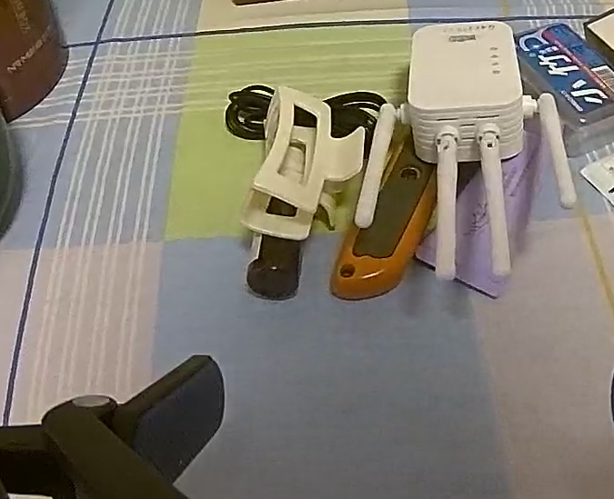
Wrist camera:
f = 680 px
<question>distance from camera to point (1,243)? In meters, please. Just the number.</question>
<answer>0.349</answer>
<question>How far away does point (521,338) sit from the point where this was shot? In meters, please. Just the number.</question>
<answer>0.297</answer>
<question>What's the camera's distance to point (452,121)? In meters, please. Just the number.</question>
<answer>0.311</answer>
<question>Point (521,144) to point (457,249), how far? In meters, please. Just the number.</question>
<answer>0.063</answer>
<question>For this image, determine the depth of point (547,250). In meters, please. Just the number.</question>
<answer>0.323</answer>
<question>Determine whether point (457,249) is located at a distance greater than 0.7 m from the camera. Yes or no?</question>
<answer>no</answer>
